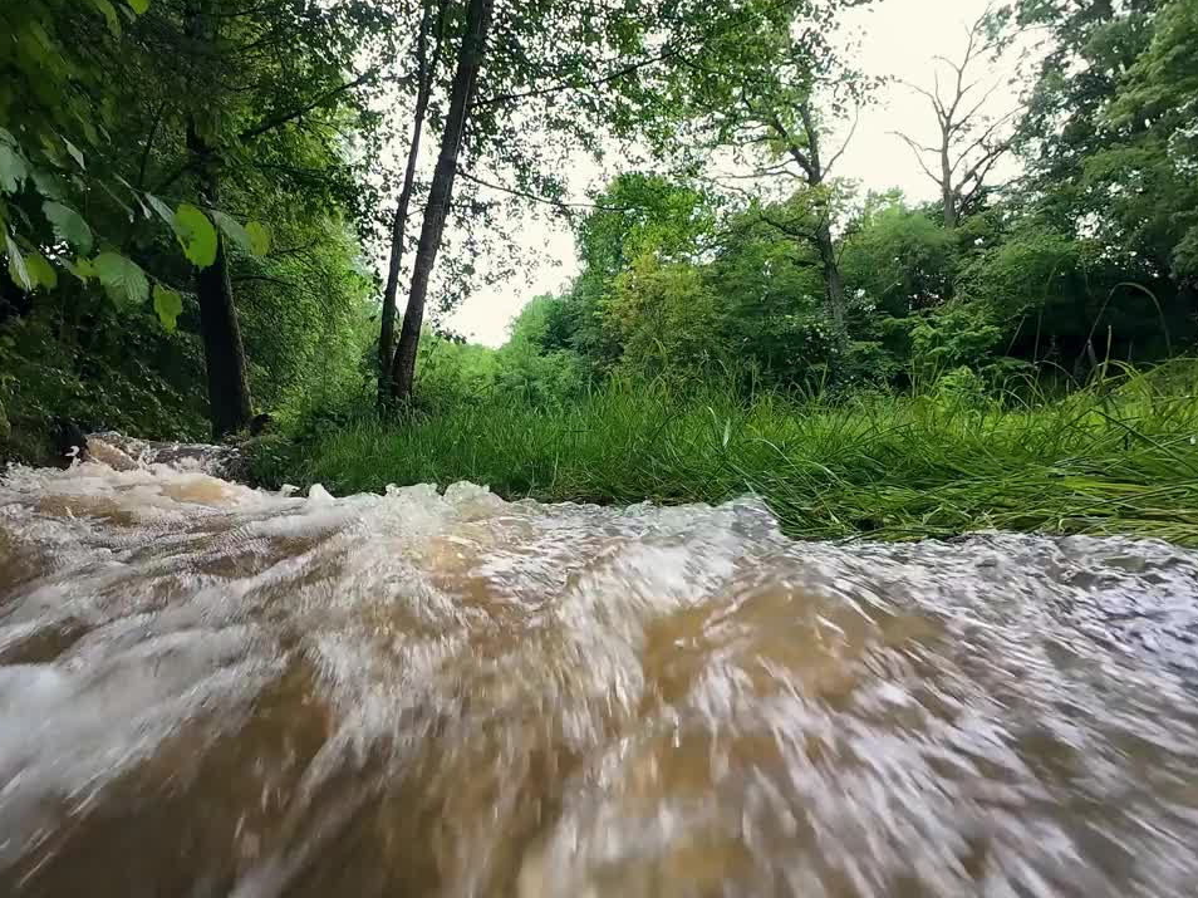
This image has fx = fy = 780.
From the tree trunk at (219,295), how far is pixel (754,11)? 2.68 meters
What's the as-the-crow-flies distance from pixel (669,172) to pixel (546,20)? 0.92 meters
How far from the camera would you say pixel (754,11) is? 3.34 meters
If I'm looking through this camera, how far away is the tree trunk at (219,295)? 3.68 meters
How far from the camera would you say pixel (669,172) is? 3.89 meters
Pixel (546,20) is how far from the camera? 3.44 meters
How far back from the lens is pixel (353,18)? 3.01 meters
